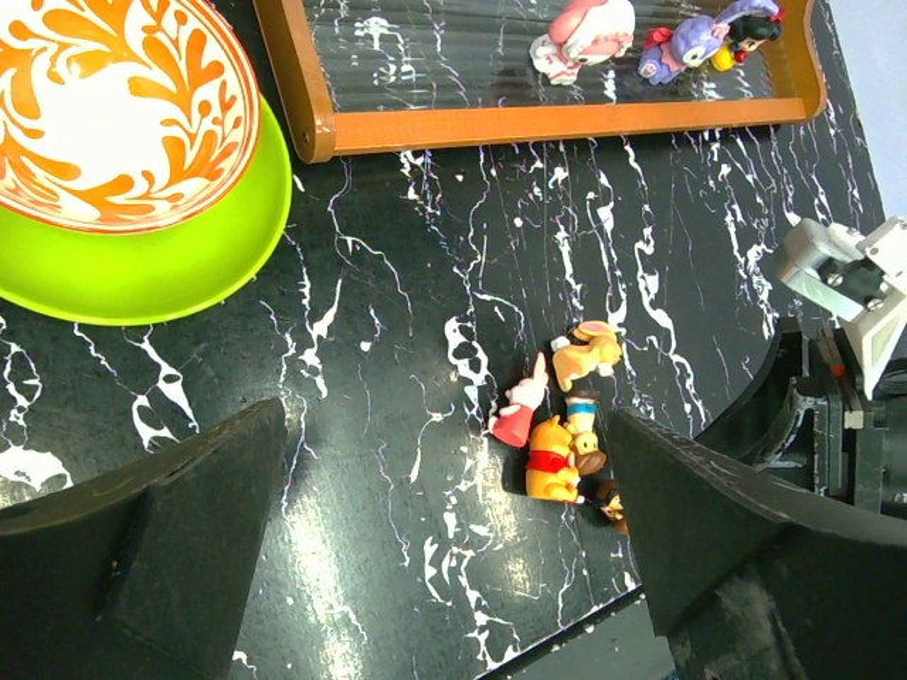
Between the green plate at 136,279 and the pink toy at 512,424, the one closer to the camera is the green plate.
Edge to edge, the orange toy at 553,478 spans 27 millimetres.
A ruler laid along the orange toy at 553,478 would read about 45 millimetres.
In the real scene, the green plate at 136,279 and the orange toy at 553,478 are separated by 238 millimetres, point to point.
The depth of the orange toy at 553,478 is 319 millimetres.
